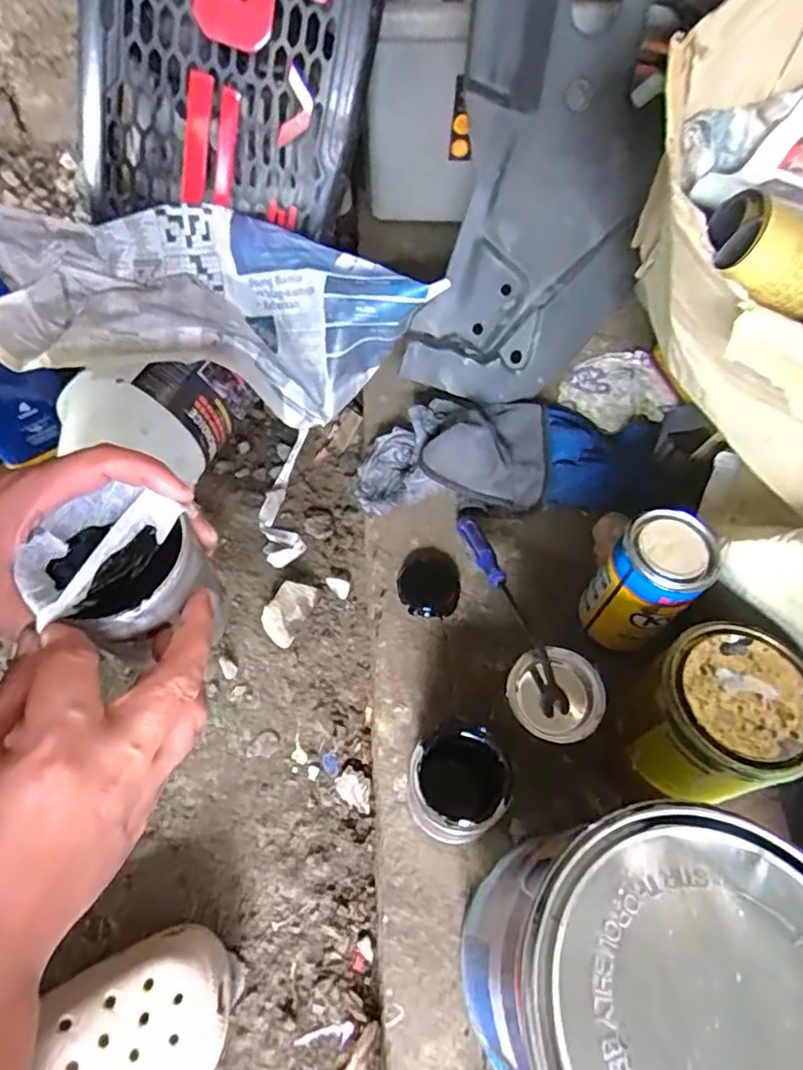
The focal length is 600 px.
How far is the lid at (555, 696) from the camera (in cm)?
46.6
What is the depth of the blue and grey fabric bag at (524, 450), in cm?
63.5
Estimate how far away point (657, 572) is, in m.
0.472
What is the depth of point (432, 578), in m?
0.577
